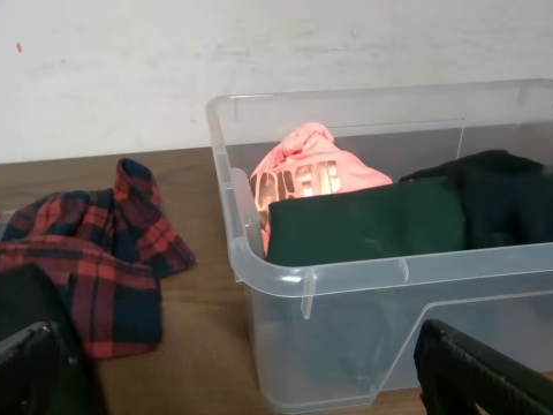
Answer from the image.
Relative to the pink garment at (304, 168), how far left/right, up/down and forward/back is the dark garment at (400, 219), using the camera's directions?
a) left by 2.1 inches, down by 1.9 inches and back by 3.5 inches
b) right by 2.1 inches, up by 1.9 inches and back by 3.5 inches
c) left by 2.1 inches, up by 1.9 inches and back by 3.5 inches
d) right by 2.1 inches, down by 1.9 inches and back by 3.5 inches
d
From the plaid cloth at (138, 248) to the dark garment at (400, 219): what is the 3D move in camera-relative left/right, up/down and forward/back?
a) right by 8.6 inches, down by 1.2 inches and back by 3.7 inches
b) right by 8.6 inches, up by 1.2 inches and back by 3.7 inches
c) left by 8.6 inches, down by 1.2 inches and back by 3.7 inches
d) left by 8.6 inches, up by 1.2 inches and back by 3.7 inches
b
